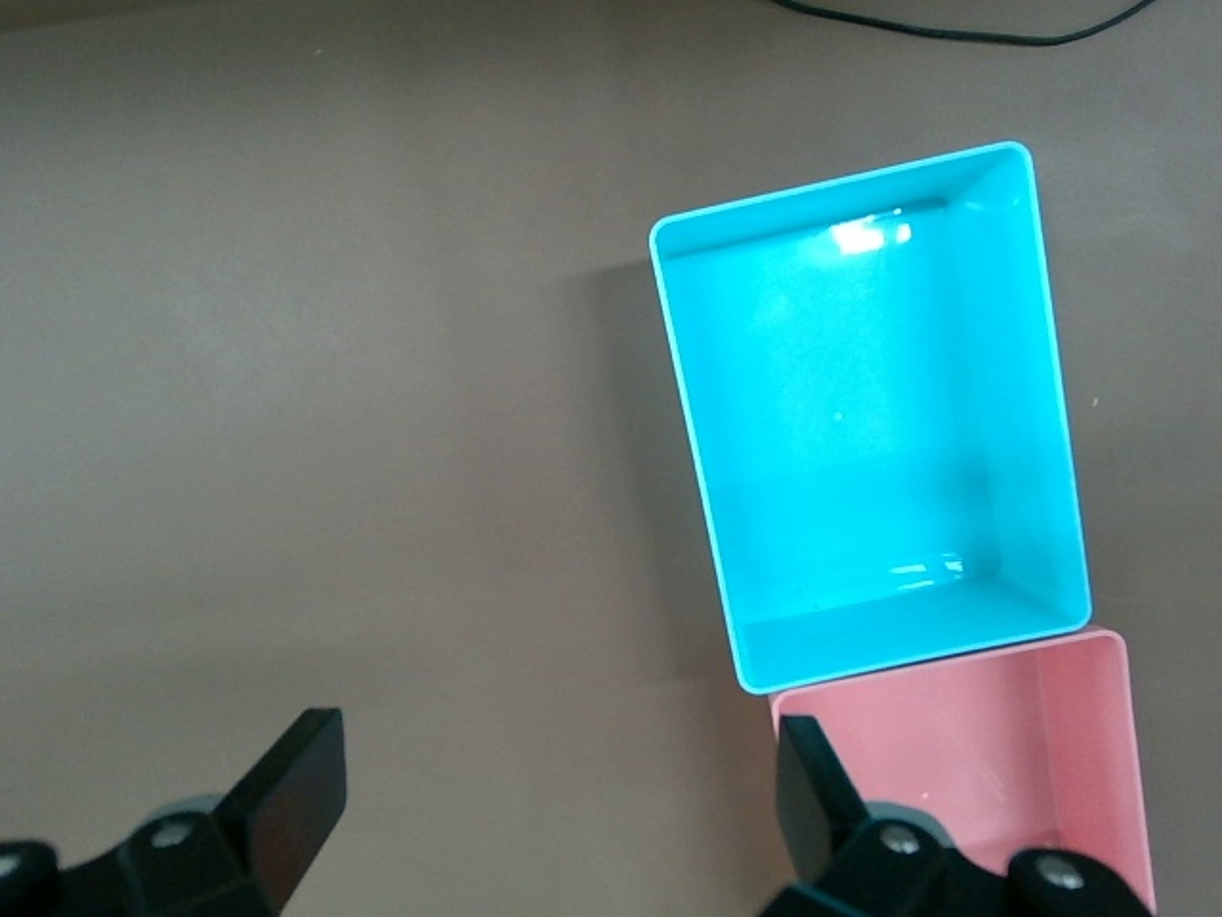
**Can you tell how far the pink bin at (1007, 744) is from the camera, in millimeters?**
598 mm.

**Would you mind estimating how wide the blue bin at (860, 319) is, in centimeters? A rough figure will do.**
25 cm.

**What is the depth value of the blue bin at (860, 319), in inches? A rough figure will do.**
22 in.

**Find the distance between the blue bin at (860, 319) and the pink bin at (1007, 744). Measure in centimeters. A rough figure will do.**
37 cm.

